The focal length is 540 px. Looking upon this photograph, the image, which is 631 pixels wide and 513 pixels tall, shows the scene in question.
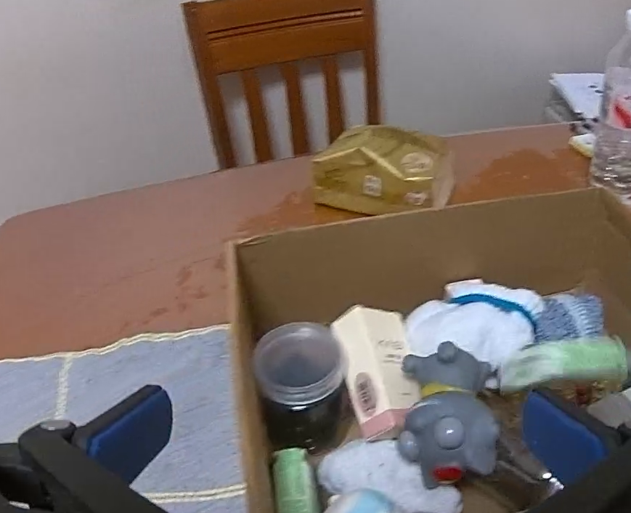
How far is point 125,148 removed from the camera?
108.0 centimetres

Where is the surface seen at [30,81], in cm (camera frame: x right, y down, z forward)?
(-58.0, -35.2, 94.4)

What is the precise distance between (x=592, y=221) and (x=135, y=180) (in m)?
0.976

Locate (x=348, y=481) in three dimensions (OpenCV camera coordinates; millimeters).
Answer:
(17, 123, 279)

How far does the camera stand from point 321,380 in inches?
11.28

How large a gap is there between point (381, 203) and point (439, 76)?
2.439 feet

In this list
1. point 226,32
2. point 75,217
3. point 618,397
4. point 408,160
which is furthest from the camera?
point 226,32

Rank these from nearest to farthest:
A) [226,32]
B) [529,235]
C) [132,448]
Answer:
[132,448] < [529,235] < [226,32]

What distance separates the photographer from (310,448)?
1.030ft

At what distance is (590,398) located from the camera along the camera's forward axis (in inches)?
11.52

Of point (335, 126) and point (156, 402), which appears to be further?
point (335, 126)

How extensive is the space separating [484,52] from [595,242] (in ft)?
2.893

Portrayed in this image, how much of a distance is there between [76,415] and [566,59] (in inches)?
50.40

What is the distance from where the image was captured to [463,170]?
1.952 ft

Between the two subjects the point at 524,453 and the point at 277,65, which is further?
the point at 277,65

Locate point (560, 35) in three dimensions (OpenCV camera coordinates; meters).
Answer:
(0.579, -0.535, 1.124)

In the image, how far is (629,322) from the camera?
0.353m

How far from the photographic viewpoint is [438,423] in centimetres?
26.2

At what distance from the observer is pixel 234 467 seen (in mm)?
323

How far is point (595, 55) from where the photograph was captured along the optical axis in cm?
116.9

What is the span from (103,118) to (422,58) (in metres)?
0.690

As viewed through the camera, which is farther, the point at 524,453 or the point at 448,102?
the point at 448,102

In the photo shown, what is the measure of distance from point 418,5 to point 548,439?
1095 mm
